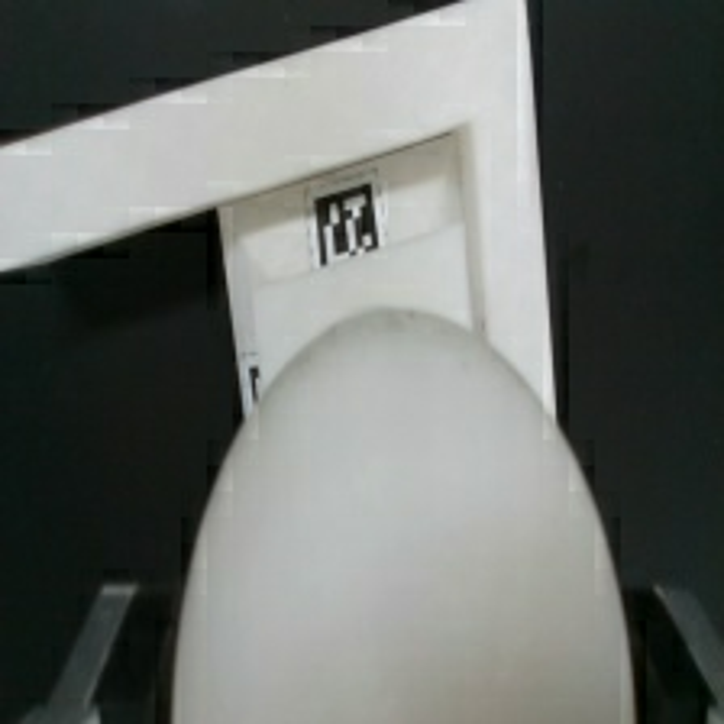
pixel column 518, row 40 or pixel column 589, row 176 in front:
pixel column 518, row 40
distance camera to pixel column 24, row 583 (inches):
7.8
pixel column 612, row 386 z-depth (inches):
7.9
